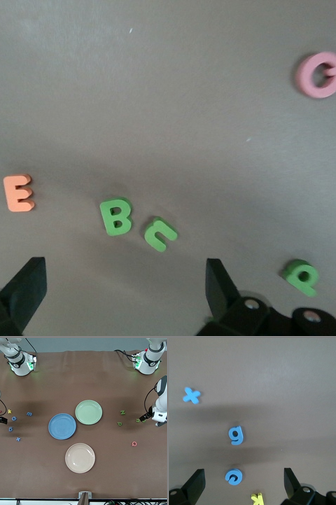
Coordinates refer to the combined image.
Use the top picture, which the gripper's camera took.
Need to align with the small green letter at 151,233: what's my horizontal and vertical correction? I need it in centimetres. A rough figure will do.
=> 2cm to the right, 0cm up.
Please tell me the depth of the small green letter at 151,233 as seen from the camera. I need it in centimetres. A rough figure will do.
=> 24cm.
